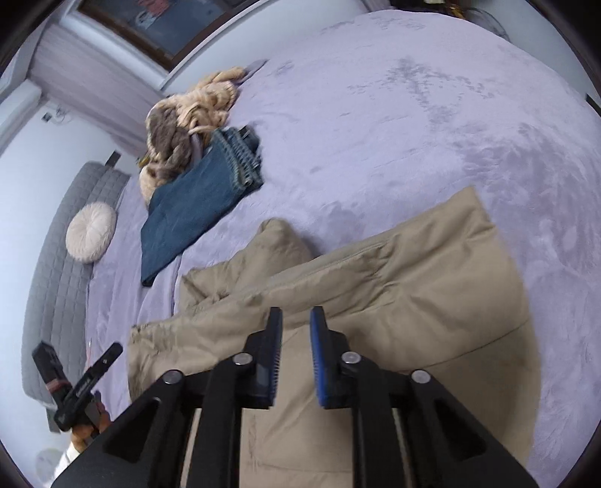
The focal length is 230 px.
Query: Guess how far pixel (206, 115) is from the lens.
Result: About 58.8 centimetres.
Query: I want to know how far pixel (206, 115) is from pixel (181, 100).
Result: About 16.0 centimetres.
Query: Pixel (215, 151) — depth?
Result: About 45.9 centimetres.
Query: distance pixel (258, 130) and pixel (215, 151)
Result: About 11.1 centimetres.
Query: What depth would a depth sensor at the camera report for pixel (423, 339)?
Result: About 13.5 centimetres.
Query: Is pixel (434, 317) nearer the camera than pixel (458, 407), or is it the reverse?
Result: Pixel (458, 407).
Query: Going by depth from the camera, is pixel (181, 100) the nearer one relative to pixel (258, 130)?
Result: No.
